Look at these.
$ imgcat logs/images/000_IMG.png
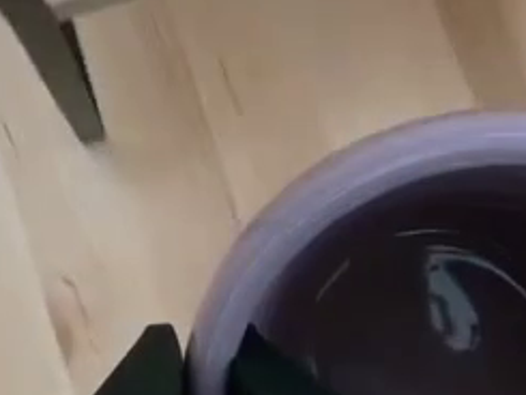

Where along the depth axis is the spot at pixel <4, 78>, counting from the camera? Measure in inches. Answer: Around 11.9 inches.
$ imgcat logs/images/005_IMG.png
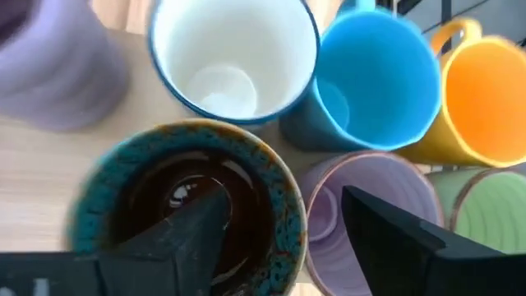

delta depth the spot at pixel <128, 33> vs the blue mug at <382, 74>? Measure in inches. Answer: I'd say 1.2 inches.
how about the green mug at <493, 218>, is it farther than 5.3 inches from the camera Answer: Yep
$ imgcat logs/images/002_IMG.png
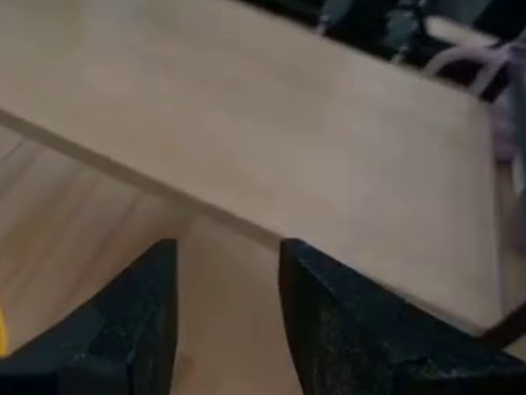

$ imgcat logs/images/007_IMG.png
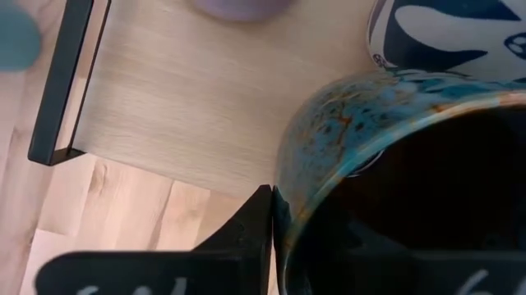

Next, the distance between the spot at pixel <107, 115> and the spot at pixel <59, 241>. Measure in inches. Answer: Best guess: 9.9 inches.
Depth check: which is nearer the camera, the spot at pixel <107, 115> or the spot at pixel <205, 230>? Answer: The closer one is the spot at pixel <107, 115>.
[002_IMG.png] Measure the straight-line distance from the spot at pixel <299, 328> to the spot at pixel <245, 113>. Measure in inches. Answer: It's about 8.0 inches.
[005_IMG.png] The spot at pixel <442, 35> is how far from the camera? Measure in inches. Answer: It's roughly 8.0 inches from the lens.
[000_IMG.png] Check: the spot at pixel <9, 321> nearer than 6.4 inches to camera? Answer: Nope
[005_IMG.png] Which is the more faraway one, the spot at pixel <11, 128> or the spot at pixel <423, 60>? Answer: The spot at pixel <11, 128>, it's more distant.
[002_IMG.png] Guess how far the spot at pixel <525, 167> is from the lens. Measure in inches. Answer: Depth: 10.8 inches.
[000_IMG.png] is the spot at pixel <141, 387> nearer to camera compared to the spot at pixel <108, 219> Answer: Yep
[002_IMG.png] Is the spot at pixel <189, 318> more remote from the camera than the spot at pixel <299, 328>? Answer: Yep
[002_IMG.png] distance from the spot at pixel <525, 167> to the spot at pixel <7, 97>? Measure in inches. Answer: Around 10.3 inches, point to point.
